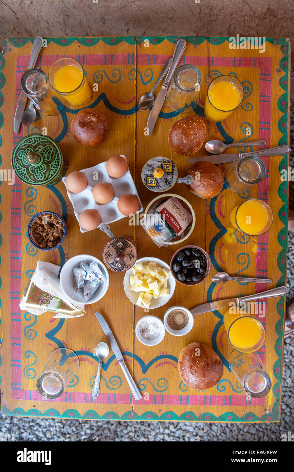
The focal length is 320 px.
In camera coordinates, the teaspoon @ column 227, row 277 has a depth of seven hundred two millimetres.
In camera coordinates, the green ceramic lidded jar @ column 38, row 160 has a depth of six hundred twenty-three millimetres.
In camera coordinates, the cheese wedge package @ column 48, row 294 has a depth of six hundred ninety-nine millimetres.
In camera coordinates, the metal spoon @ column 222, row 146 has a depth of seven hundred one millimetres.
In camera coordinates, the white plastic egg tray @ column 89, row 198 has a depth of six hundred fifty-five millimetres.
In camera coordinates, the silver knife @ column 241, row 155 has a depth of six hundred ninety-five millimetres.
Seen from the camera, the spot at pixel column 20, row 307 lies at a depth of seven hundred six millimetres.
The spot at pixel column 125, row 251 has a depth from the camera of six hundred forty-seven millimetres.
